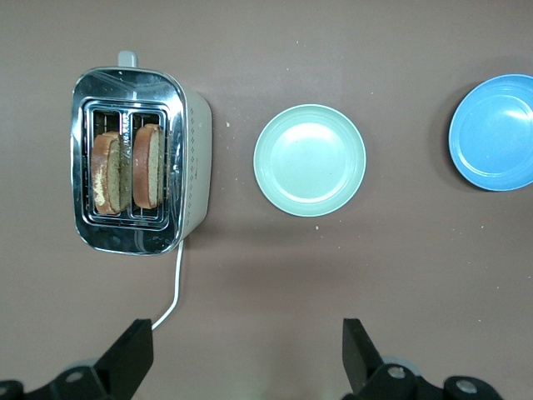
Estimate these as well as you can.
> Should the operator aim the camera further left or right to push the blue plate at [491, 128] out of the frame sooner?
left
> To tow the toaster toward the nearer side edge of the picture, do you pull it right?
no
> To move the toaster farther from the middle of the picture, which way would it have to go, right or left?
left
